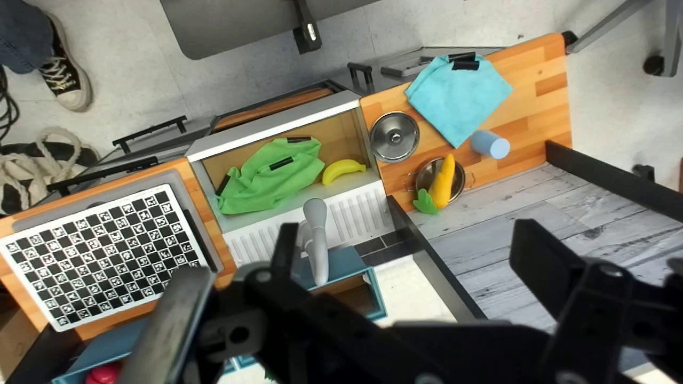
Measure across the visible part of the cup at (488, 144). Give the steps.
True span ≈ 7.7 cm
Edge pixels: (470, 137), (508, 153)
Span in the image = √((508 − 470)² + (153 − 137)²) = 41 px
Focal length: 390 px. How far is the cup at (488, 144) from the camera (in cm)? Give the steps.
Depth = focal length × true span ÷ span in the image = 390 × 7.7 ÷ 41 = 73.2 cm
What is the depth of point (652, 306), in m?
0.11
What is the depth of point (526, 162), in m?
0.77
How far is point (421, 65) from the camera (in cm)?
80.0
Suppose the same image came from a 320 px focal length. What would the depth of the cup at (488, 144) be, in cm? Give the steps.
Depth = focal length × true span ÷ span in the image = 320 × 7.7 ÷ 41 = 60.1 cm
